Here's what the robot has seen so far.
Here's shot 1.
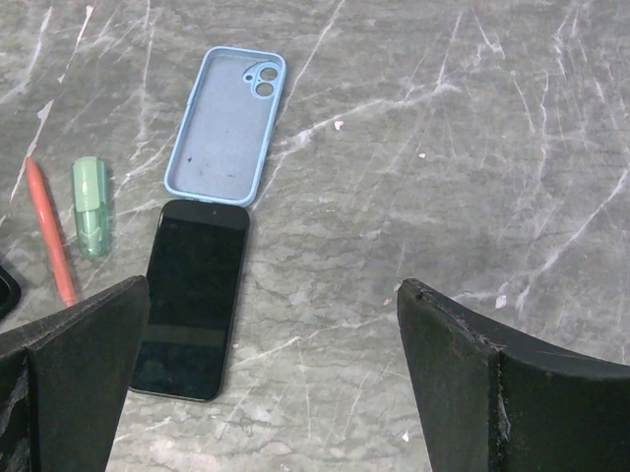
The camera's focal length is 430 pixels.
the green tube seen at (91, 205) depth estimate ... 327 mm
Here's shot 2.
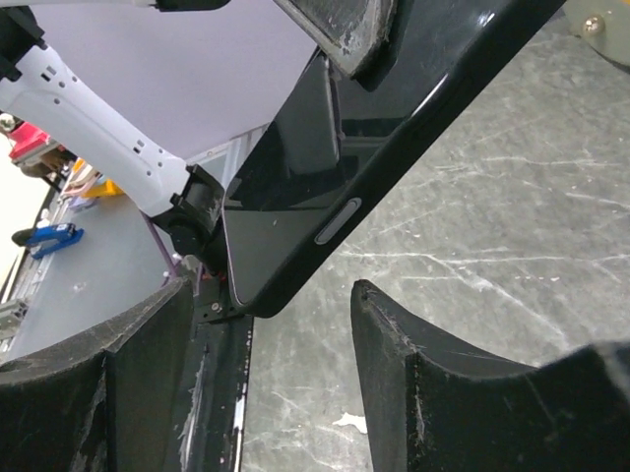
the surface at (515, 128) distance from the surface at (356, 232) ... 229 mm
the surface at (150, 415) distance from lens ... 99 mm
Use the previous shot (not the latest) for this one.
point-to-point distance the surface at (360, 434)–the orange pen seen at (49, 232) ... 278 mm
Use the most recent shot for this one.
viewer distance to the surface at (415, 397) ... 74 mm
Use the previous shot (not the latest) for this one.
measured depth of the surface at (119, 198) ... 343 mm
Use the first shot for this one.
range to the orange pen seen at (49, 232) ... 320 mm
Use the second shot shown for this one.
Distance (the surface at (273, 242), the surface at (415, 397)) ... 79 mm
